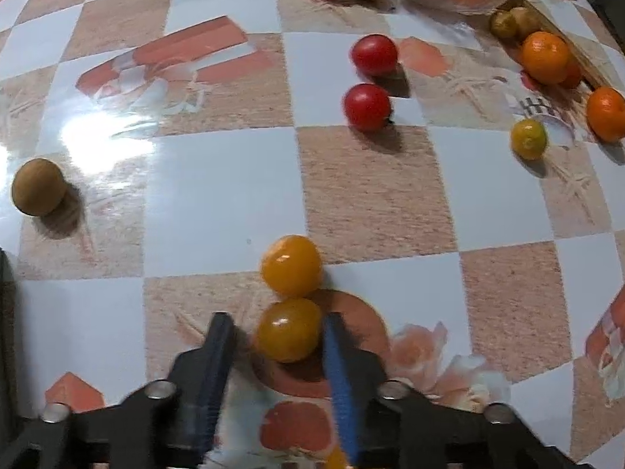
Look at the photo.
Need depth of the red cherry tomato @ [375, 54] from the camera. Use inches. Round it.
approximately 6 inches
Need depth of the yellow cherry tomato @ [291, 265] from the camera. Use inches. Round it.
approximately 5 inches
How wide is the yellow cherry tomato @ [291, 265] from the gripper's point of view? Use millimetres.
approximately 22 millimetres
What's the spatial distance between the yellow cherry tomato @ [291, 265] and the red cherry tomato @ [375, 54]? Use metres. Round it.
approximately 0.11 metres
